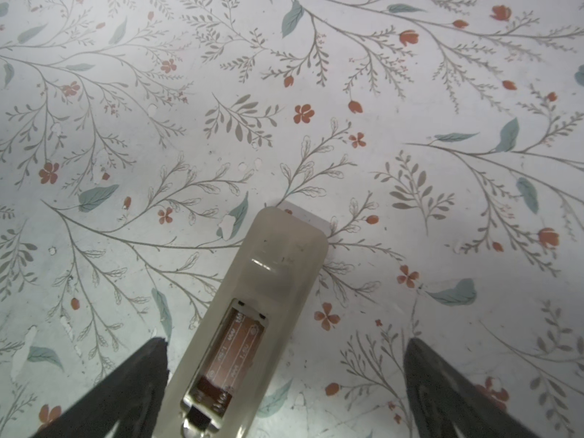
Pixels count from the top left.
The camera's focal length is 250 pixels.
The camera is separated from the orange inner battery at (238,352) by 135 mm.
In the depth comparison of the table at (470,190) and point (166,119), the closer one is the table at (470,190).
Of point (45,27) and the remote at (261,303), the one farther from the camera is point (45,27).
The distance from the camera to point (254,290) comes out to 140 mm.
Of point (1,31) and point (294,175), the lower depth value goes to point (294,175).
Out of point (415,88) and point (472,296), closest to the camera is point (472,296).
